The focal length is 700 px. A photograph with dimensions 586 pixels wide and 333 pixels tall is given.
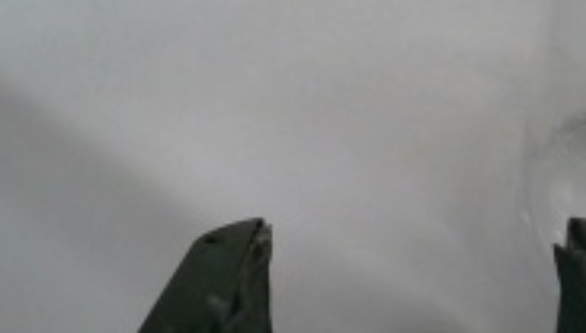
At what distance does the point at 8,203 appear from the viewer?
0.563ft

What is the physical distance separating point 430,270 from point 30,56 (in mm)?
134

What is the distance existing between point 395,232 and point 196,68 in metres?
0.078

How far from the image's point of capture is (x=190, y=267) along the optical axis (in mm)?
87

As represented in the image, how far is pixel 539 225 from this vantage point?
0.141m

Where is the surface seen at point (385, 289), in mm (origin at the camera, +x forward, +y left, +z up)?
(137, -19, -25)

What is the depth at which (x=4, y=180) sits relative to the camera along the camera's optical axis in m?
0.177

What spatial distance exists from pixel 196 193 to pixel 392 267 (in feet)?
0.165

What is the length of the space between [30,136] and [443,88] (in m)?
0.106

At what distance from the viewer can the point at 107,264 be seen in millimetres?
154

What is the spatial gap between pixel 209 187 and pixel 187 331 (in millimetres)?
92

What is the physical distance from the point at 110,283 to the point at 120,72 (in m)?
0.070

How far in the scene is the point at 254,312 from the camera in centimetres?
8.6

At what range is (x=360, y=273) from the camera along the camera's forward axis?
0.463 ft

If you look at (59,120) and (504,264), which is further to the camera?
(59,120)

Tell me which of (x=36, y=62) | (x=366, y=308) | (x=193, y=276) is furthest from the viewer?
(x=36, y=62)

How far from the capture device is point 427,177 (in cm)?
15.5

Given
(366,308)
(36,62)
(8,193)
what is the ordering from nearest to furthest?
(366,308) → (8,193) → (36,62)

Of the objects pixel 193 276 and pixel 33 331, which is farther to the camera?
pixel 33 331

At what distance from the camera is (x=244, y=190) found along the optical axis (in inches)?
6.37

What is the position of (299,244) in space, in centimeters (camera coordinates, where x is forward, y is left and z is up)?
(14.9, -0.2, -1.7)

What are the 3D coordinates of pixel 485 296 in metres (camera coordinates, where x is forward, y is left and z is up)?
(0.132, -0.038, -0.025)
